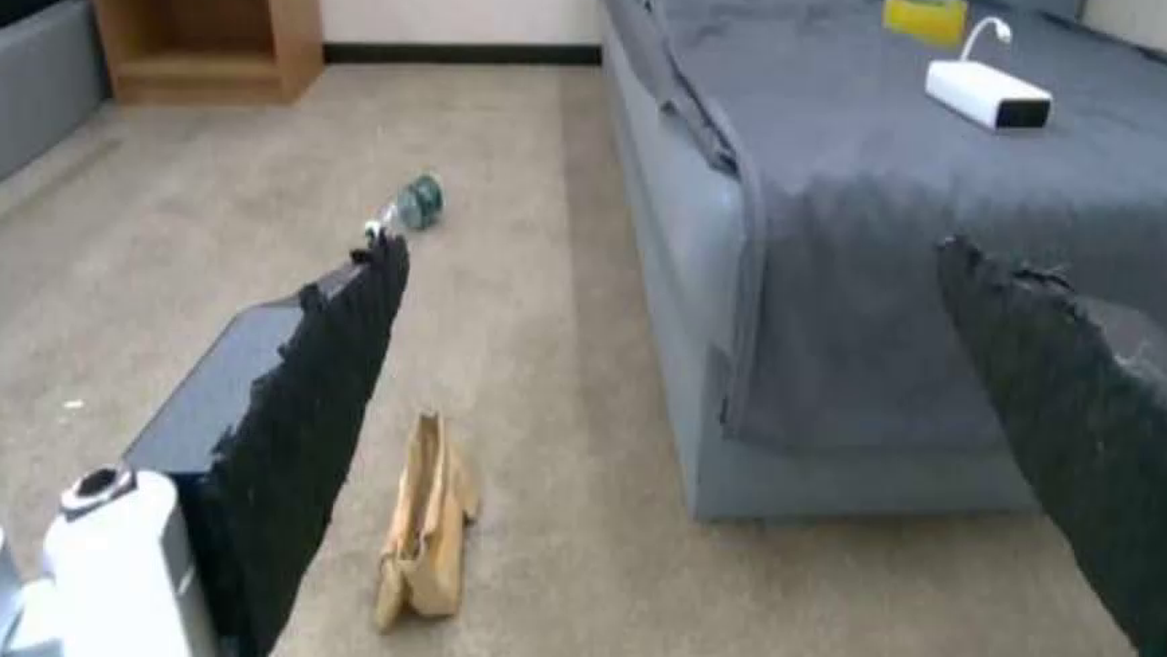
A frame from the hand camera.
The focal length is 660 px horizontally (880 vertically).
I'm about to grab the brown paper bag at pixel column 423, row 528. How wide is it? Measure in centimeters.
Around 7.4 cm across.
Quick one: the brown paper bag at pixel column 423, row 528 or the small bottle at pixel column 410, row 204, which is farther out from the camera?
It would be the small bottle.
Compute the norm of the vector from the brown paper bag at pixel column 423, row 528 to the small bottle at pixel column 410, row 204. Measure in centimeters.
61.9 cm
